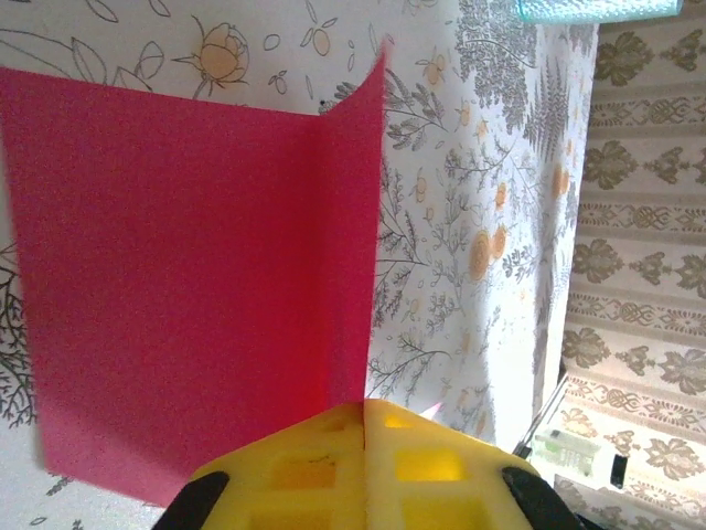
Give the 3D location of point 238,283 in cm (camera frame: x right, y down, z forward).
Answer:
(-3.8, 0.6, 13.9)

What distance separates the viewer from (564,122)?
0.466m

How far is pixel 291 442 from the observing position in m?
0.073

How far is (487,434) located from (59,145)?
40.6 cm

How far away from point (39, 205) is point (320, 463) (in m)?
0.086

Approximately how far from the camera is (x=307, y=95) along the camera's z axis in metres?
0.162

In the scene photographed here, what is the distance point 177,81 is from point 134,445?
10.5cm

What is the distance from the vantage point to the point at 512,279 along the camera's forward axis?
1.306 feet

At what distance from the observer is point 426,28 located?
0.725 ft

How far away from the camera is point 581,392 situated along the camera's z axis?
26.82 inches

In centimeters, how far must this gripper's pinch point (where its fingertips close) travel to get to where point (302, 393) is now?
7.4

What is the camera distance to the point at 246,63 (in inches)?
5.47

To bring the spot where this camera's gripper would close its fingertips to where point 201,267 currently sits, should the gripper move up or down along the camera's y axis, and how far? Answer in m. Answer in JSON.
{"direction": "up", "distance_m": 0.034}

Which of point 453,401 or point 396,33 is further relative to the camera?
point 453,401

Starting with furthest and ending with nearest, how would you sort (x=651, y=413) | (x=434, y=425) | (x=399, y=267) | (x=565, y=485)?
1. (x=565, y=485)
2. (x=651, y=413)
3. (x=399, y=267)
4. (x=434, y=425)

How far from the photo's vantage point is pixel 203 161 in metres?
0.127

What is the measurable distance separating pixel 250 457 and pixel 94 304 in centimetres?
6.8

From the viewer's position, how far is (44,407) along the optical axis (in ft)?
0.349

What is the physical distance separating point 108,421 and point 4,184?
0.214ft

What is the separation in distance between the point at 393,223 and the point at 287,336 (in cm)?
9.3

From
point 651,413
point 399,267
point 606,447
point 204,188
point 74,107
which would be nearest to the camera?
point 74,107

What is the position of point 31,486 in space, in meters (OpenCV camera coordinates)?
(-0.082, 0.055, 0.107)

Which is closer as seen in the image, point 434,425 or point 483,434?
point 434,425

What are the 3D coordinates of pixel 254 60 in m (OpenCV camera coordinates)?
(-0.034, -0.068, 0.141)

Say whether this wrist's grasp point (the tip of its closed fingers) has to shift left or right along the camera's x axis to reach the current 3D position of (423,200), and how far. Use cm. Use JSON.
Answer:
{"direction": "right", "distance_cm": 3.6}

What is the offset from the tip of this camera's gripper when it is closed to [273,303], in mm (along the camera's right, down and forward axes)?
(-31, -21, 56)

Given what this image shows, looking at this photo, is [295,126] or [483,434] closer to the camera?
[295,126]
